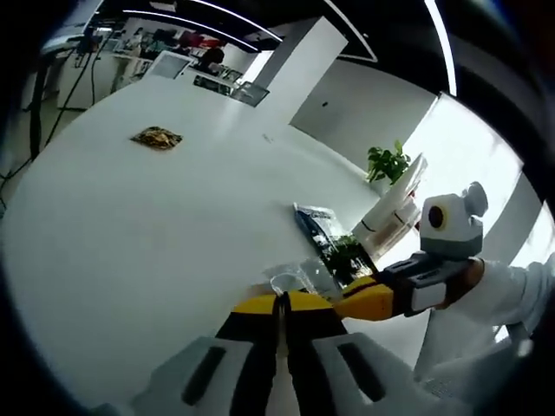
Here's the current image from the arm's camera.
Where along the depth axis is the white box-like pack @ column 393, row 217, counting from the camera? Use a full sentence.
From the viewpoint of this photo, the white box-like pack @ column 393, row 217 is 25 cm away.

Where along the depth axis is the potted plant @ column 388, row 162, counting from the camera? Use a full sentence.
From the viewpoint of this photo, the potted plant @ column 388, row 162 is 98 cm away.

Where along the depth axis is the white table @ column 139, row 225, counting from the camera? Use a full sentence.
From the viewpoint of this photo, the white table @ column 139, row 225 is 11 cm away.

Where along the depth axis is the pouch @ column 334, row 247, counting from the camera? Use a full sentence.
From the viewpoint of this photo, the pouch @ column 334, row 247 is 23 cm away.

